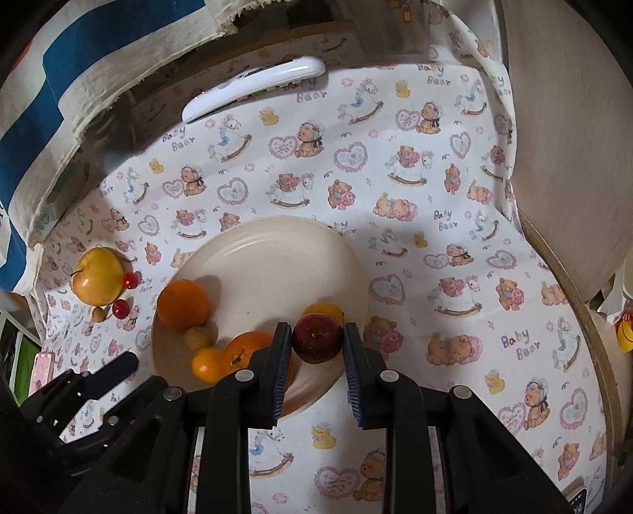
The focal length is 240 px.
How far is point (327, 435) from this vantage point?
133 mm

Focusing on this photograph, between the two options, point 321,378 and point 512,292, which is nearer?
point 321,378

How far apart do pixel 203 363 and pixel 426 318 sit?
175 mm

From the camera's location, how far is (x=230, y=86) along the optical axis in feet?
0.53

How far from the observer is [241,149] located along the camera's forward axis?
212 millimetres

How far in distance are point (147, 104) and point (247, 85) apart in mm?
229

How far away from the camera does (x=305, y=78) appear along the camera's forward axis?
16.0cm

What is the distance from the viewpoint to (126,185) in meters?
0.21

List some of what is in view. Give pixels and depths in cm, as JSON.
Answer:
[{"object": "plate", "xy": [277, 257], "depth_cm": 23.0}]

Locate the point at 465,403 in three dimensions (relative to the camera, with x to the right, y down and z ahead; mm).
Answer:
(50, 46, 61)

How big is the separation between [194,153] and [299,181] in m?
0.12

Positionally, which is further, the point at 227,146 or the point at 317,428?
the point at 227,146

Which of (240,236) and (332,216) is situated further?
(332,216)

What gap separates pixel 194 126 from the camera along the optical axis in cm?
18.4

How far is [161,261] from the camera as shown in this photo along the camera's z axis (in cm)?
28.8

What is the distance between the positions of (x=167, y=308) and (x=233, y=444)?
168 millimetres

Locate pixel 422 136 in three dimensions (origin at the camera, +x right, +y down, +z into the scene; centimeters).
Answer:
(11.3, -13.8, 21.4)

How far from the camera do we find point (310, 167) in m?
0.24
